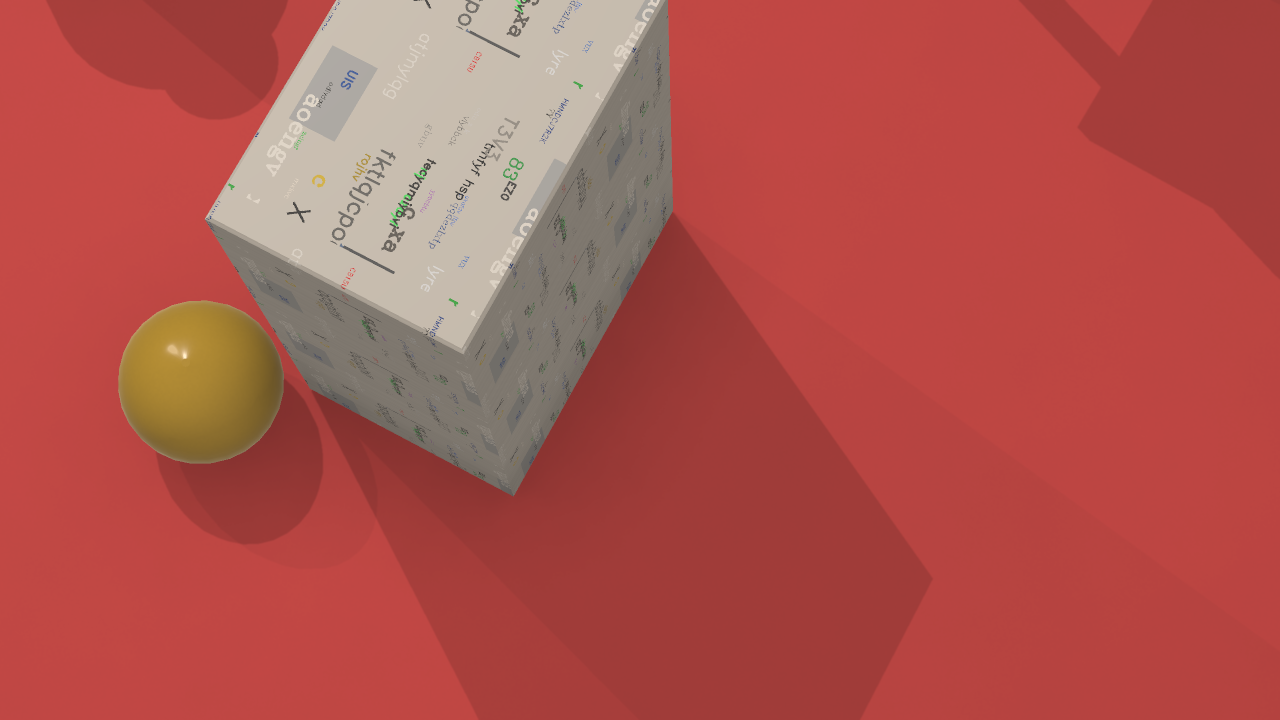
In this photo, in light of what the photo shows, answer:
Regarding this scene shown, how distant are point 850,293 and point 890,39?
74mm

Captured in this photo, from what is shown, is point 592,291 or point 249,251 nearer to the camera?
point 249,251

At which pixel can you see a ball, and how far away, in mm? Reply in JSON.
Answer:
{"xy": [200, 382], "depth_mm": 659}

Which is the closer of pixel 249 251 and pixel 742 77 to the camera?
pixel 249 251

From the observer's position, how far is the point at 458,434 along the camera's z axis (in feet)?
2.110

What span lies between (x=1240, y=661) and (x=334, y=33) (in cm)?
29.4

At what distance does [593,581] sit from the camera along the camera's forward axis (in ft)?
2.256

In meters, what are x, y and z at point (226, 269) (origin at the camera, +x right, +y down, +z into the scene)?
(-0.113, -0.025, 0.710)

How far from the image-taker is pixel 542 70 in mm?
555

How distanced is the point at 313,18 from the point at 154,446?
134mm

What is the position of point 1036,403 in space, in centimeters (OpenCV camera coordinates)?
(10.6, 1.2, 69.7)

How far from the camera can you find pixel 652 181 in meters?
0.657

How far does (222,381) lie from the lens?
0.661 meters

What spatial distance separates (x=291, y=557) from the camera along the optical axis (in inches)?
27.19

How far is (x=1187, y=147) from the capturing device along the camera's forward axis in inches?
28.08

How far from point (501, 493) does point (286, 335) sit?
8.6 centimetres

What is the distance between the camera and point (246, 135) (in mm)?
719

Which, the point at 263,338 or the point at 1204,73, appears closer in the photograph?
the point at 263,338
